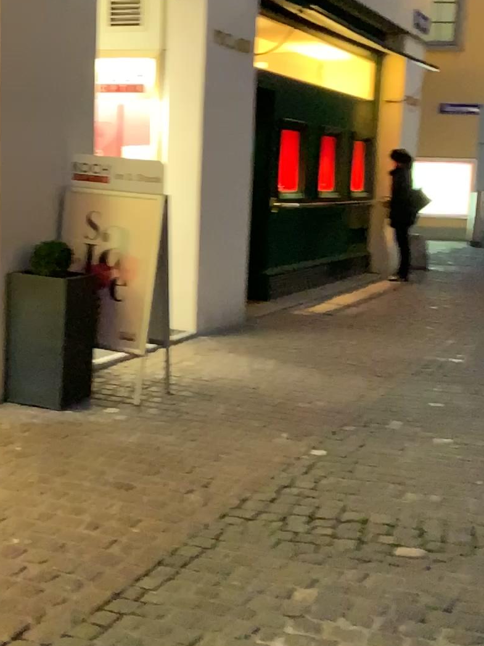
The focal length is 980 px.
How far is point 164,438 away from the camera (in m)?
4.68

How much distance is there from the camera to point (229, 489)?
405 cm

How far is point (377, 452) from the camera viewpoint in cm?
458

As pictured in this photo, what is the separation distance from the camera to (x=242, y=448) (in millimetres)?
4604

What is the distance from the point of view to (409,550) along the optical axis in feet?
11.2

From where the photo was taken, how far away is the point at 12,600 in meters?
2.99

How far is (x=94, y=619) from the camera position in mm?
2899

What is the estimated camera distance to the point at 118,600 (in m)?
3.02
